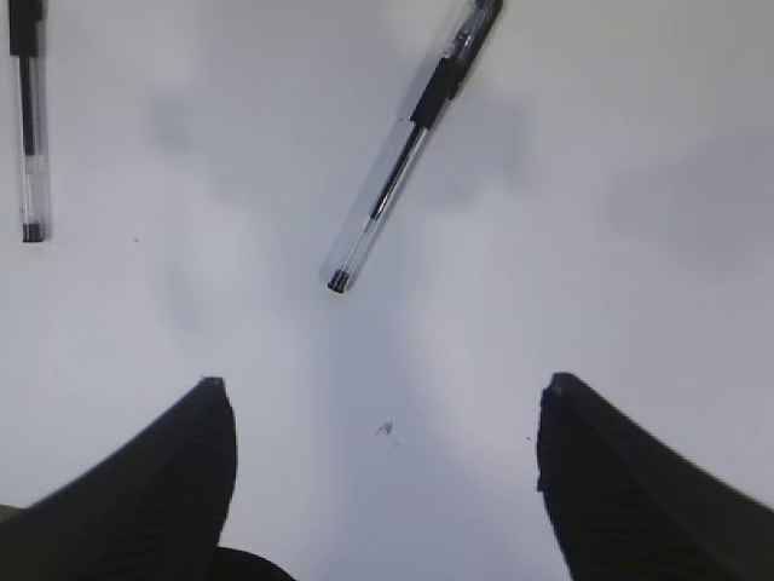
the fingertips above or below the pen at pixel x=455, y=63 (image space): below
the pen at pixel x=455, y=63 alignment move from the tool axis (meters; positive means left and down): -0.03, -0.05
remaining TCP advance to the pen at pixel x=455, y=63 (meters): 0.17
